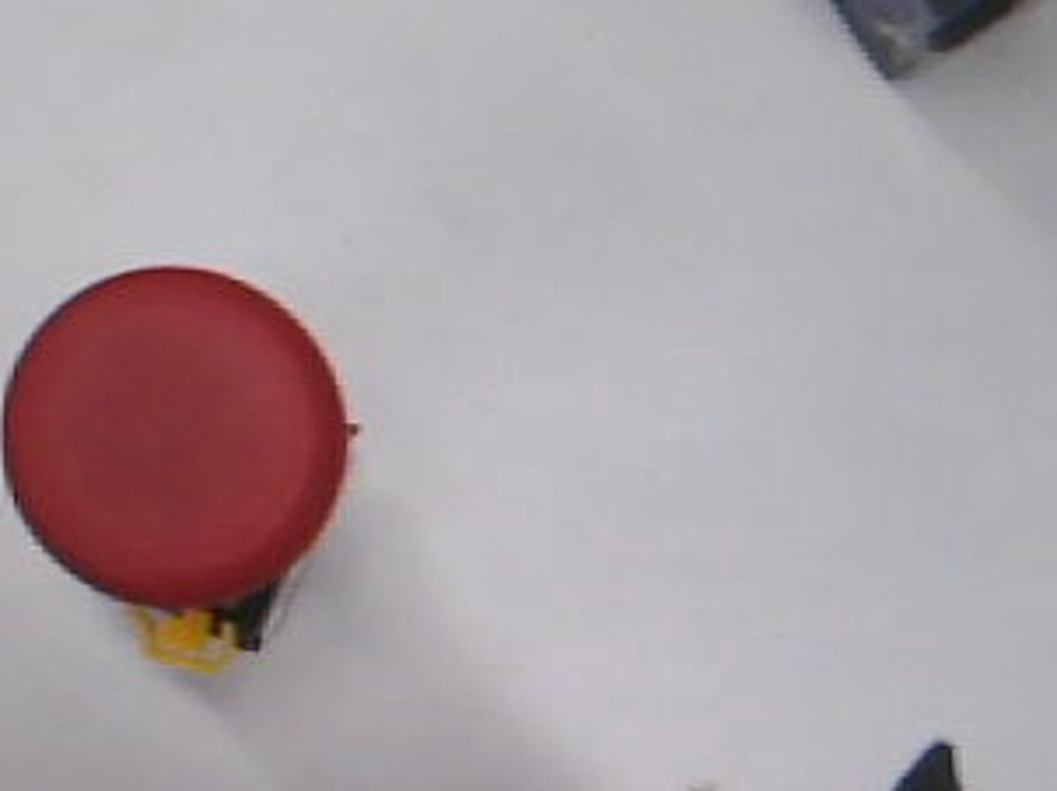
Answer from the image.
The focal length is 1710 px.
- Compared to 69 millimeters, is the red button at x=180, y=428 wider? Yes or no?
= No.
- The red button at x=180, y=428 is how far from the camera? In mm, please. Roughly is fine. Just the number.
= 187
